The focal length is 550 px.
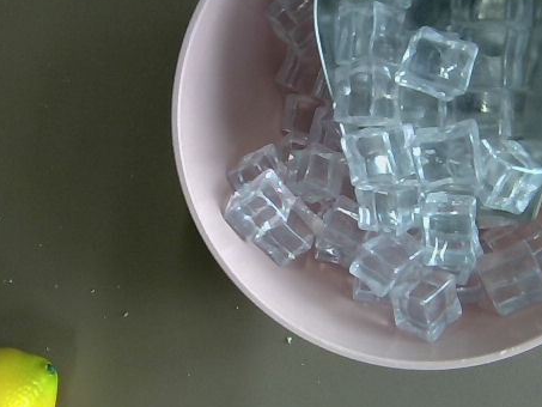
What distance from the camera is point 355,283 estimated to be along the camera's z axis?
0.874 feet

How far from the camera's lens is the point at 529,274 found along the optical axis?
9.35 inches

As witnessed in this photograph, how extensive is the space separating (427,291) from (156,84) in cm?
18.8

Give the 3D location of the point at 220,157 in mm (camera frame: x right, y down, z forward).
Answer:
(-24, -22, 261)

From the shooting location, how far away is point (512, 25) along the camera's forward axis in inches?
8.53

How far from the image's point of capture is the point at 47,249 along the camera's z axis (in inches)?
13.08

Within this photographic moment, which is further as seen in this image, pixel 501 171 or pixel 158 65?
pixel 158 65

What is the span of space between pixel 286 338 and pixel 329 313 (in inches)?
3.25

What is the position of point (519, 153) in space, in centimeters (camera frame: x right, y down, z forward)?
(9.9, -2.0, 22.1)

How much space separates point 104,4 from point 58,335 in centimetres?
19.9

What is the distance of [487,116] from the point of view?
0.223 meters

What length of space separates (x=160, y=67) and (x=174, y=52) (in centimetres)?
1.2

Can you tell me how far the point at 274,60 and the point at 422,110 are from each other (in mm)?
91

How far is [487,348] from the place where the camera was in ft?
0.738

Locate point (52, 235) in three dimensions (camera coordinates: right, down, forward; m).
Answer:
(-0.131, 0.019, 0.331)

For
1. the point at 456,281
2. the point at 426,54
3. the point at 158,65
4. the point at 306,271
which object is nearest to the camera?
the point at 426,54

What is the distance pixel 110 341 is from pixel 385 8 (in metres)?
0.243

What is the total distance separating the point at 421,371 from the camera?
32.2cm

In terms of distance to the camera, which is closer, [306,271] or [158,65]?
[306,271]

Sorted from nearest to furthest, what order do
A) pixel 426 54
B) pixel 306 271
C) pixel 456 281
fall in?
1. pixel 426 54
2. pixel 456 281
3. pixel 306 271

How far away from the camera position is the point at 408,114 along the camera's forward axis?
227 mm

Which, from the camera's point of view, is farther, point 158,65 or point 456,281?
point 158,65

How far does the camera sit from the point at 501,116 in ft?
0.734
